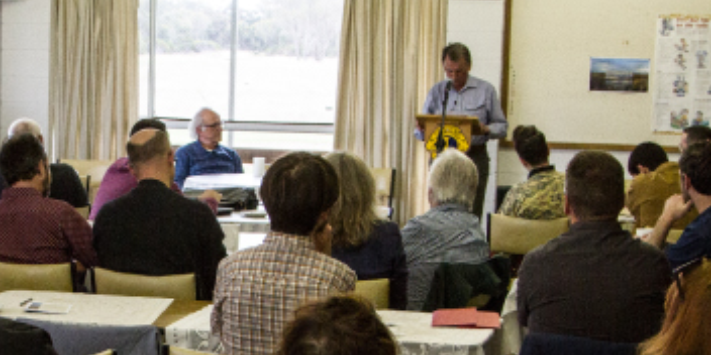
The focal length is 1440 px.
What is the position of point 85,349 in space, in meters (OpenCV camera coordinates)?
(-0.88, 0.56, 4.62)

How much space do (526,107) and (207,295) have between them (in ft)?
19.2

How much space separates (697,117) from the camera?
1096 cm

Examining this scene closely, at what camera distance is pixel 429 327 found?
461cm

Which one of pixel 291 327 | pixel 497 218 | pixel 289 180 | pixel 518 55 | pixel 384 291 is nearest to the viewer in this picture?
pixel 291 327

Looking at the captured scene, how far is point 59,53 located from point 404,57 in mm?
2707

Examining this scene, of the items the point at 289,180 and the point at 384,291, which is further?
the point at 384,291

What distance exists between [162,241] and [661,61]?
251 inches

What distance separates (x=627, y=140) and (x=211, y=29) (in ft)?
10.9

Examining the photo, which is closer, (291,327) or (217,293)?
(291,327)

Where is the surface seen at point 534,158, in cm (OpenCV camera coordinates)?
(92, -10, 775)

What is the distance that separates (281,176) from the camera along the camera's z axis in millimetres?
4060

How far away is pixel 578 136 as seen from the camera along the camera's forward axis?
36.4 ft

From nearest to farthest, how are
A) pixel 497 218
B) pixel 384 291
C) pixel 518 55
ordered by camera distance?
pixel 384 291, pixel 497 218, pixel 518 55

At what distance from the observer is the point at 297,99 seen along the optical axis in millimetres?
11584

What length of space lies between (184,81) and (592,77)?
10.4 ft

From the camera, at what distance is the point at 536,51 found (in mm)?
11004

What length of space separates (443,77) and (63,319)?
22.0ft

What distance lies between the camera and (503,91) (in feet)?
36.1

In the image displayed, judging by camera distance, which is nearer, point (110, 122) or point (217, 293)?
point (217, 293)

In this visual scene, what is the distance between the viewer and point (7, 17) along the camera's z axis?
11340 mm

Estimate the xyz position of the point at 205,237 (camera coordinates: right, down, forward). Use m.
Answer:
(-0.57, 0.23, 5.49)

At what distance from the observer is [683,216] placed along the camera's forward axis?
7.37 metres
